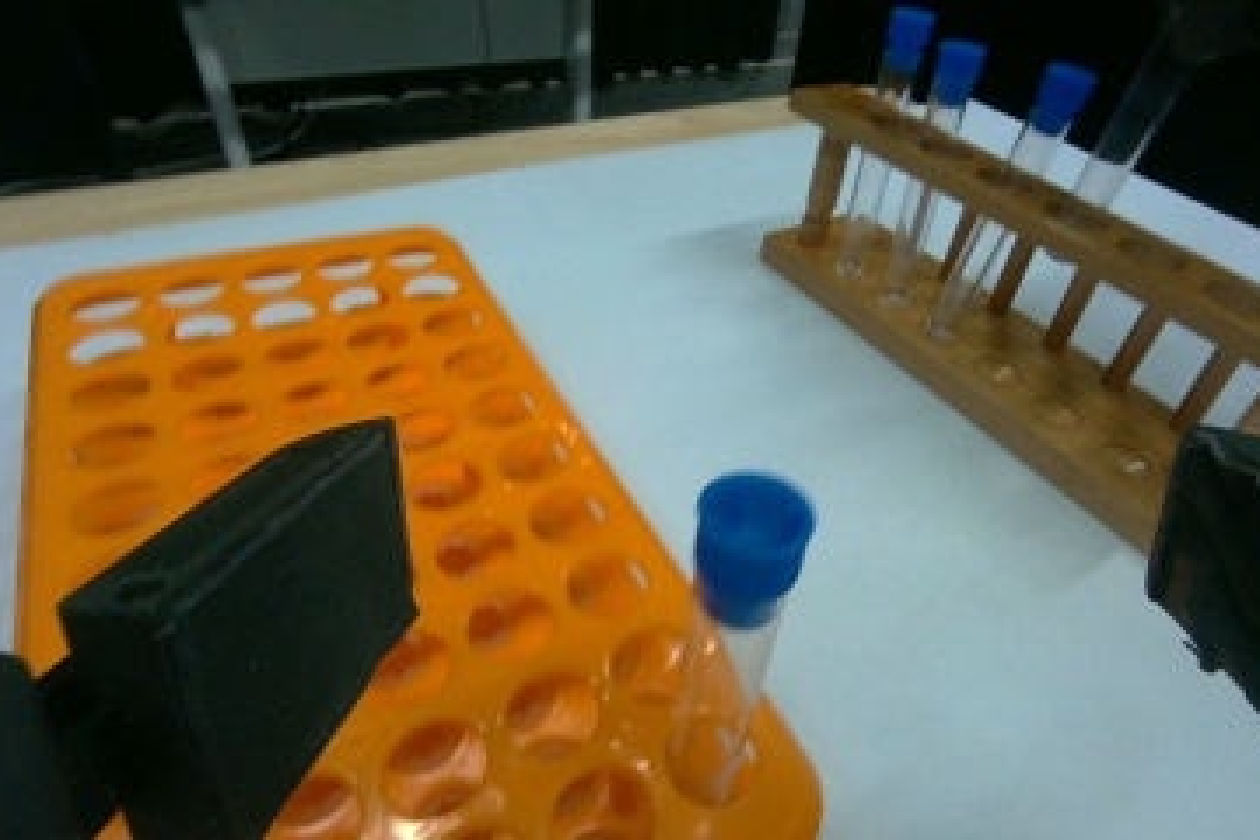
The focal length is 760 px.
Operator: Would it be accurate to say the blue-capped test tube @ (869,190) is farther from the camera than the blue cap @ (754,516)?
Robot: Yes.
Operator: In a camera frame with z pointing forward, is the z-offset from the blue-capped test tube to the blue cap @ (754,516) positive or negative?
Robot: Negative.
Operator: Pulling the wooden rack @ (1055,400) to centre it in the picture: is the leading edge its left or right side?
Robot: Left.
